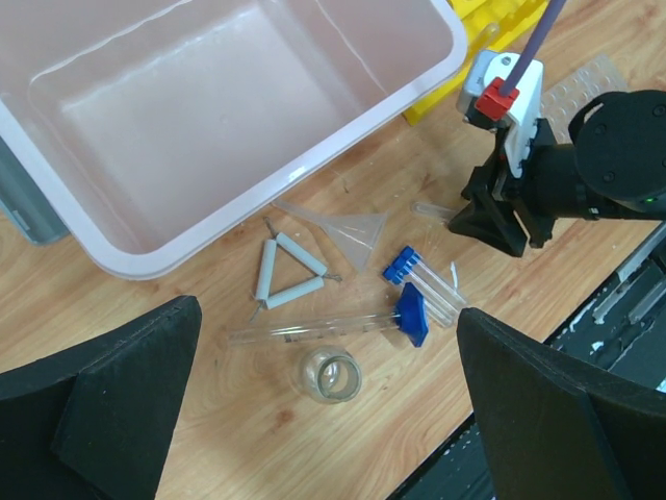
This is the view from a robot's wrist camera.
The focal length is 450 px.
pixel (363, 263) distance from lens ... 42.7 cm.
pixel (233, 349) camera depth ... 38.7 cm.
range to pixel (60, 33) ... 32.5 cm.
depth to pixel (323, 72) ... 44.2 cm.
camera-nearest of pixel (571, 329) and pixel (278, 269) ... Pixel (278, 269).
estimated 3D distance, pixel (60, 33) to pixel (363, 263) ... 30.3 cm.
